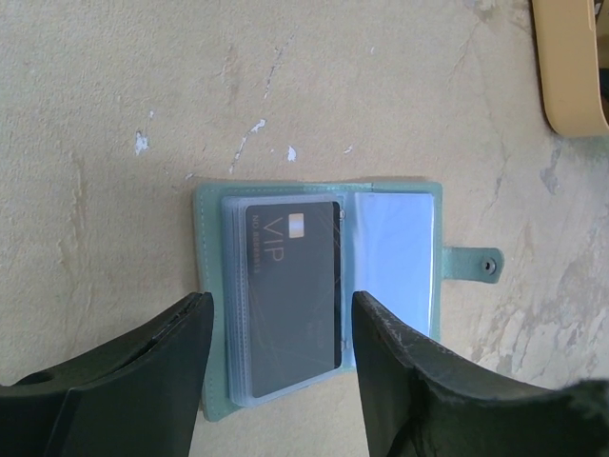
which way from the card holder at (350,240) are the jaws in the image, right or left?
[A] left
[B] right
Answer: [A]
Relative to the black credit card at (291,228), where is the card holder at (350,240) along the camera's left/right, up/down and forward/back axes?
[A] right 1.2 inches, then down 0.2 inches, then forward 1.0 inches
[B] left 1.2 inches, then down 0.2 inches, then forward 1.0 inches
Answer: [A]
